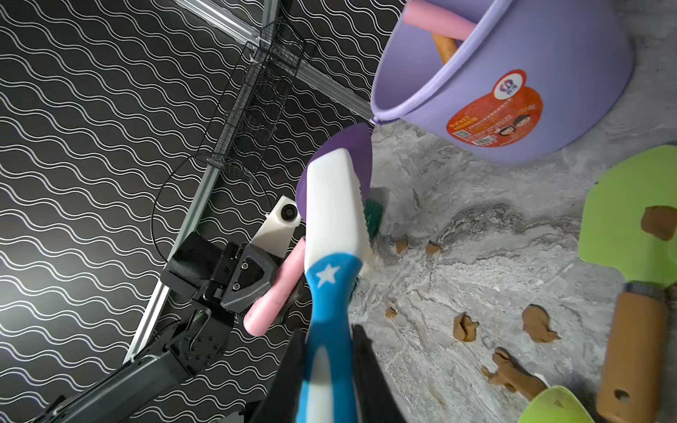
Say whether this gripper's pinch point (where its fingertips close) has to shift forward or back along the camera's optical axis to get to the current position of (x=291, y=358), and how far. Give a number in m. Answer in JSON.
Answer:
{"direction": "back", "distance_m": 0.019}

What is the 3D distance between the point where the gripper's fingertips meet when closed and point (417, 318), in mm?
299

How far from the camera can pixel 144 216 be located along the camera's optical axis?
58.4 cm

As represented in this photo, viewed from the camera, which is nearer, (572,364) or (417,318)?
(572,364)

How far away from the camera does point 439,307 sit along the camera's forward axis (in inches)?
12.64

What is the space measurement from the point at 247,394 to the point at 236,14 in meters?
0.981

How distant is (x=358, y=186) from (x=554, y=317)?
22.5 cm

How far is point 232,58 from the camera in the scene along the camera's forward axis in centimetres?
67.4

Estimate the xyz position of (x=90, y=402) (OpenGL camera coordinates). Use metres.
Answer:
(-0.280, -0.216, -0.279)

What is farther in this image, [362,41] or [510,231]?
[362,41]

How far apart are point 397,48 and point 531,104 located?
18.6 centimetres

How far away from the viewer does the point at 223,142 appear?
2.075ft

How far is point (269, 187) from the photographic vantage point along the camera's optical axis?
27.68 inches

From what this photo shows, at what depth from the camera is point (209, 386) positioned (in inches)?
24.67

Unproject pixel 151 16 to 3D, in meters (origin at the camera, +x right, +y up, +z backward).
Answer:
(-0.454, 0.456, -0.606)

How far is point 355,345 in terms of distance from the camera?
8.5 cm

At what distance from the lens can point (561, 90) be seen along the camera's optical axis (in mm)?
207

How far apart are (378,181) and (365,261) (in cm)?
50.4

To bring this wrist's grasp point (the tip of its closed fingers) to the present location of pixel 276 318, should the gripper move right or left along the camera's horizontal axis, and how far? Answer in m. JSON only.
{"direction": "left", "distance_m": 0.056}

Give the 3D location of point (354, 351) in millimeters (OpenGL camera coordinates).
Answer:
(9, -47, -83)

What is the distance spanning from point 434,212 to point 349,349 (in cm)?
35.3

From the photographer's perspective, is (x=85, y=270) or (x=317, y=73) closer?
(x=85, y=270)

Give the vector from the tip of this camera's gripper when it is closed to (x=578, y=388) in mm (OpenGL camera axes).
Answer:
(194, -83, -93)

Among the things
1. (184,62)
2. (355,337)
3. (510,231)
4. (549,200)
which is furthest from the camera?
(184,62)

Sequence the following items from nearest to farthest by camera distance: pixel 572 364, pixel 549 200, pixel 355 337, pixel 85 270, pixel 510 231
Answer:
pixel 355 337
pixel 572 364
pixel 549 200
pixel 510 231
pixel 85 270

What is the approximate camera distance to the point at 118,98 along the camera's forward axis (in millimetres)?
572

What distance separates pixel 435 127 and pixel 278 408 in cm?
27.3
